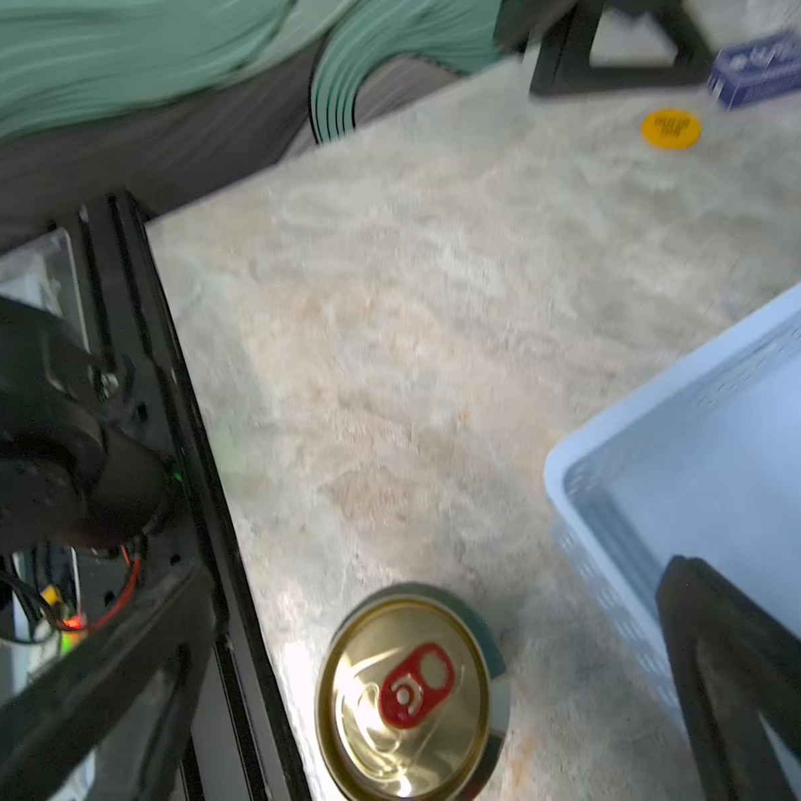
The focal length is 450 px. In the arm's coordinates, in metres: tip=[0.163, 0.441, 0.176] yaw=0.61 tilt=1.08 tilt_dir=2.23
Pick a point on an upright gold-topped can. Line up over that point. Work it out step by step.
Upright gold-topped can: pixel (406, 701)
Going straight down, the gripper lands at: (453, 691)
Offset right in the picture: about -0.018 m
Offset up in the picture: about -0.003 m
Picture right, in the arm's axes = (cos(yaw), sin(yaw)) = (cos(0.61), sin(0.61)) = (0.820, 0.573)
Picture up, in the arm's axes = (-sin(yaw), cos(yaw)) = (-0.573, 0.820)
Move = offset right * picture right + offset up * picture up = -0.018 * (0.820, 0.573) + (-0.003) * (-0.573, 0.820) = (-0.013, -0.013) m
Goal = tip + move = (0.163, 0.441) + (-0.013, -0.013) = (0.150, 0.428) m
Distance to move = sqrt((-0.013)^2 + (-0.013)^2) = 0.018 m
Lined up before the move (within 0.02 m)? 0.018 < 0.02, so yes
